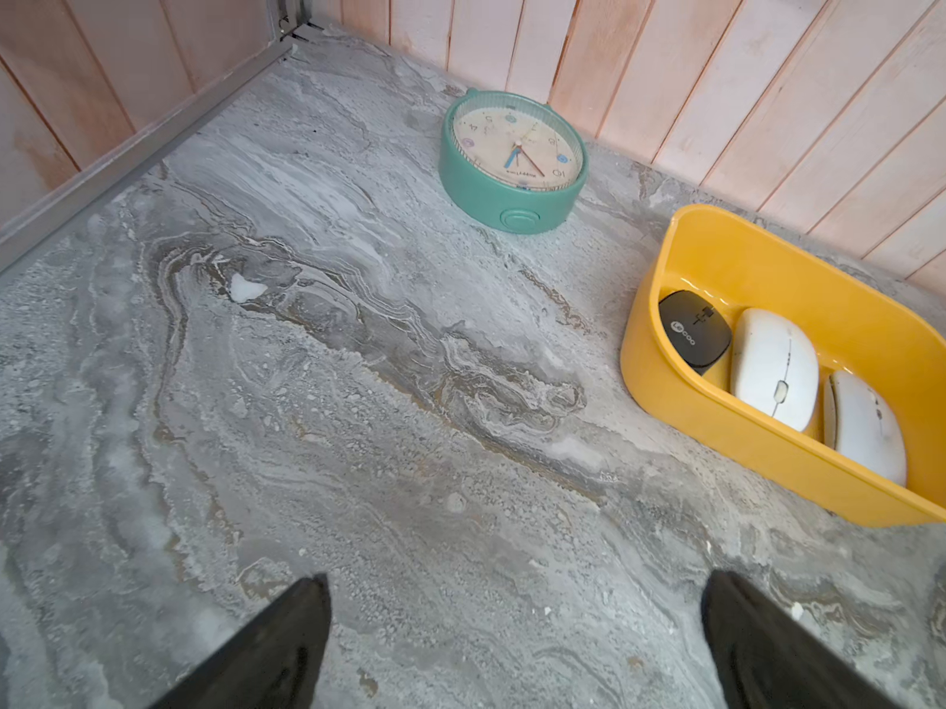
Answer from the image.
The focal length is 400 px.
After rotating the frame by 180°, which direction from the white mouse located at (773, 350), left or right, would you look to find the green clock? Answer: right
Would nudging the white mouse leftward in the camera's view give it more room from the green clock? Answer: no
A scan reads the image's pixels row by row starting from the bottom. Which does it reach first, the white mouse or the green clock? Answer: the white mouse
